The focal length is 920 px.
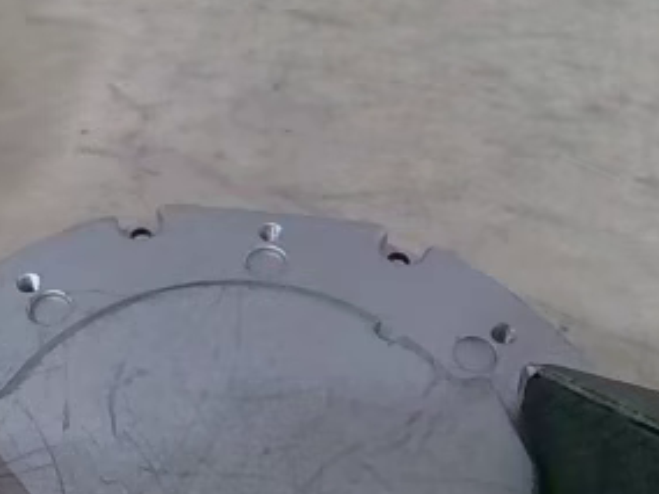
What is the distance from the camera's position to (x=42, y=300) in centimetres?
10.5

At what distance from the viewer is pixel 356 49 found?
18.9 cm

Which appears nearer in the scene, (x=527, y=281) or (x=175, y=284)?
(x=175, y=284)

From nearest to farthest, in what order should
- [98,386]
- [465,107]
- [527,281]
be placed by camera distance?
[98,386] → [527,281] → [465,107]

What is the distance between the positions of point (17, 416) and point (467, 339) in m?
0.051

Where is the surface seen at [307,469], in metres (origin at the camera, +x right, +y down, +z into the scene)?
(-0.002, 0.023, 0.094)

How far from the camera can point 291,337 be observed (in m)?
0.104

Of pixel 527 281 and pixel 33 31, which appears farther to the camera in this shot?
pixel 33 31

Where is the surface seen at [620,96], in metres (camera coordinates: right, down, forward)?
(0.052, -0.027, 0.181)

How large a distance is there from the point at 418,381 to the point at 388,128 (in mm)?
81

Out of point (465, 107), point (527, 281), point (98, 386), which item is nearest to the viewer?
point (98, 386)

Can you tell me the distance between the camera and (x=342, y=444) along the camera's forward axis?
3.81 inches

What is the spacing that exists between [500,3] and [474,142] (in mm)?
40

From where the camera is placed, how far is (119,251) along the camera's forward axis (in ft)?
0.360

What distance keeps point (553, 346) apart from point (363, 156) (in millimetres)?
70

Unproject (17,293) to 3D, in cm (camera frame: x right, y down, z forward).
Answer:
(-3.7, 0.5, 10.5)

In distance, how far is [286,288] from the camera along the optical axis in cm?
10.8

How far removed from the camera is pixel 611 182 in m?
0.168

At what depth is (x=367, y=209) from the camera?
163 millimetres

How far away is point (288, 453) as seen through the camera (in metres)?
0.095

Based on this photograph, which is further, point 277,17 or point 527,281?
point 277,17

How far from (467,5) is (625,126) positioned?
1.68 inches

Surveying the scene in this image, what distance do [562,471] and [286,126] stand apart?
0.321 ft
